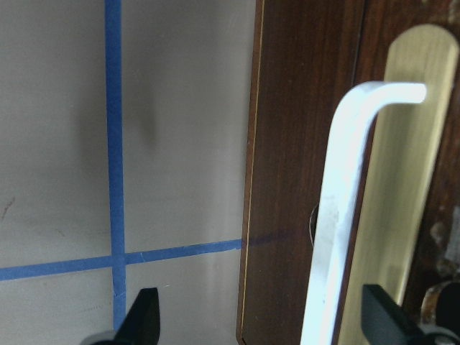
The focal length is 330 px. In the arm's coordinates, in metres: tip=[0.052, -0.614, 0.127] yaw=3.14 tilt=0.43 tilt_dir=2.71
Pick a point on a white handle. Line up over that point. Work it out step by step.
White handle: pixel (346, 215)
Spot straight below the gripper: (186, 203)
Error right in the picture ≈ 0.022 m
Error up in the picture ≈ 0.049 m, ignoring height (the point only appears below the landing spot because of the viewpoint)
Picture right, in the arm's axes = (cos(yaw), sin(yaw)) = (cos(3.14), sin(3.14)) = (-1.000, 0.002)
Picture up, in the arm's axes = (-sin(yaw), cos(yaw)) = (-0.002, -1.000)
Move = error right × picture right + error up × picture up = 0.022 × (-1.000, 0.002) + 0.049 × (-0.002, -1.000) = (-0.022, -0.049) m
New position = tip + move = (0.052, -0.614) + (-0.022, -0.049) = (0.030, -0.663) m
Distance to move = √((-0.022)² + (-0.049)²) = 0.054 m
Lined up already (within 0.02 m)? 0.054 ≥ 0.02, so no
